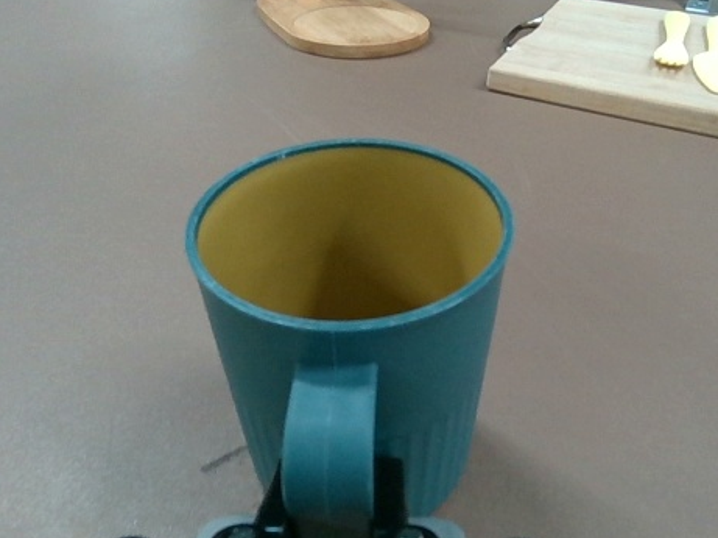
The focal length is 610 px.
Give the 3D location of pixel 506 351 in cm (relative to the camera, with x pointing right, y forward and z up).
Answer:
(6.2, 25.2, -3.5)

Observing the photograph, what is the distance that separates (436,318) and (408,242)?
0.235ft

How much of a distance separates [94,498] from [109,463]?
0.013 m

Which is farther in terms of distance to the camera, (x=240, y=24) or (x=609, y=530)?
(x=240, y=24)

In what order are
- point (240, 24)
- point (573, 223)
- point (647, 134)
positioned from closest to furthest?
point (573, 223) < point (647, 134) < point (240, 24)

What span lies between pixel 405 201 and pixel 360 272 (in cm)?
3.1

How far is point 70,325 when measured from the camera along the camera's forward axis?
0.267 m

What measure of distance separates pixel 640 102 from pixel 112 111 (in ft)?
1.235

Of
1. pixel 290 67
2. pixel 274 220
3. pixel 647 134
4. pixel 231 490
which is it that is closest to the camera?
pixel 274 220

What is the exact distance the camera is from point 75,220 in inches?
13.05

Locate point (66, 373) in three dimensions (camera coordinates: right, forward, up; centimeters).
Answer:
(-11.8, 24.5, -4.2)

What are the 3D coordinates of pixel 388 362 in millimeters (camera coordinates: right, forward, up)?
(6, 125, -19)

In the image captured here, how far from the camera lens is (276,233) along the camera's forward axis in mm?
183

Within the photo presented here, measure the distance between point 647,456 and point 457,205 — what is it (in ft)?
0.393

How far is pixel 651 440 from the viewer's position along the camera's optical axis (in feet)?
0.705

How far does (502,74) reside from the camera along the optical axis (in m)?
0.459

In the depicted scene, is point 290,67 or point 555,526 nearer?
point 555,526

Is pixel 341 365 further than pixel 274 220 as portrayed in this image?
No

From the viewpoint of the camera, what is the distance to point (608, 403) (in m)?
0.229

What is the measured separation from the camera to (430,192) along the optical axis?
17.8cm

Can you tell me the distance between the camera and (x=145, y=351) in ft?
0.834

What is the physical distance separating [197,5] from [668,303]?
1.894ft

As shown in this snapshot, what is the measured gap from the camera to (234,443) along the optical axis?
0.712 feet
